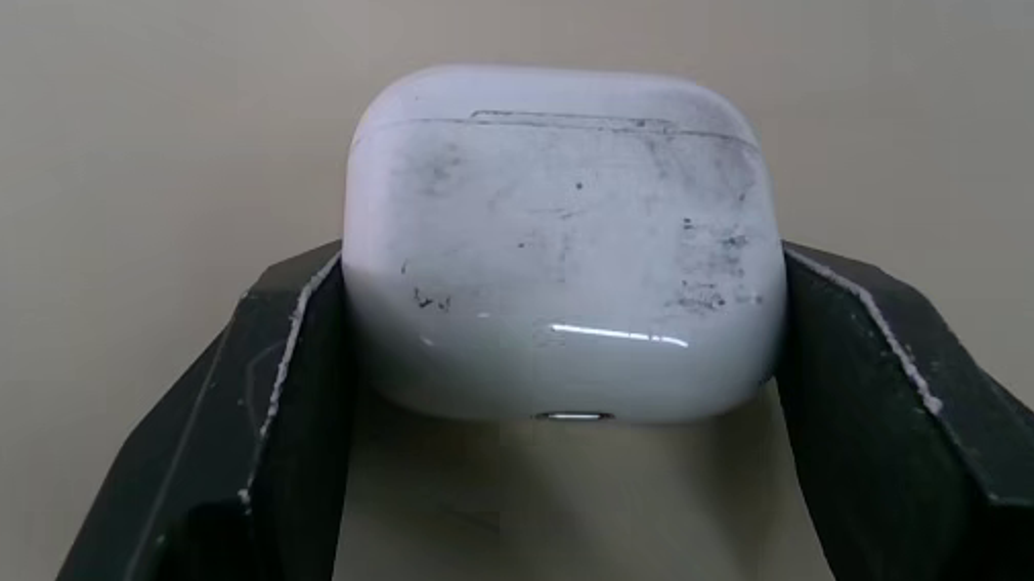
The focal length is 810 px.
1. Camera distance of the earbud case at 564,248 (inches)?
about 3.3 inches
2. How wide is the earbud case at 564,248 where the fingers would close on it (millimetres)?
about 47 millimetres
